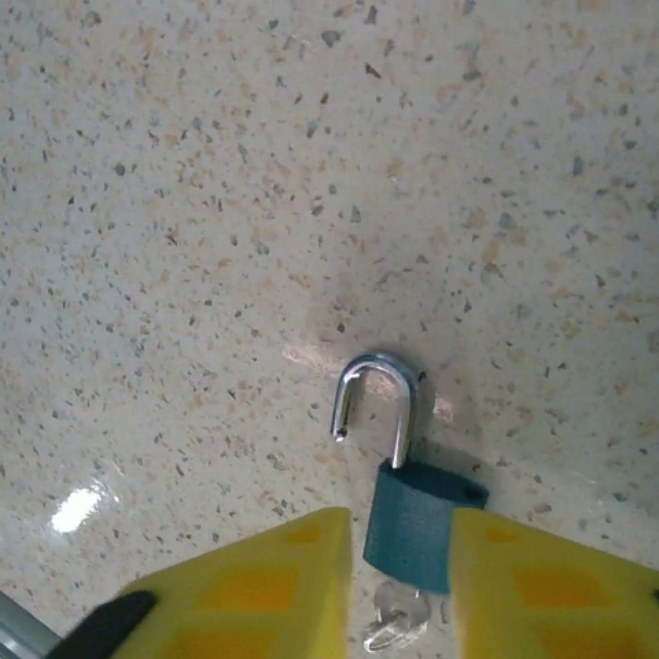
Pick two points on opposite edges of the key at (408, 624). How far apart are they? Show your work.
True size ~ 1.3 cm
Edges: (377, 615), (425, 630)
Apparent size = sqrt((425 - 377)**2 + (630 - 615)**2) = 50 px
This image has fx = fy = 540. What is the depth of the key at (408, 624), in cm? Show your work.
Distance from the camera = focal length * true size / apparent size = 540 * 1.3 / 50 = 14.0 cm
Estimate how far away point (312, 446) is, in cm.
13.6
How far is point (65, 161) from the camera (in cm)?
15.1
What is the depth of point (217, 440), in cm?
15.0
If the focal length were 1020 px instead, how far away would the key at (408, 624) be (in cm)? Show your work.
Distance from the camera = focal length * true size / apparent size = 1020 * 1.3 / 50 = 26.5 cm
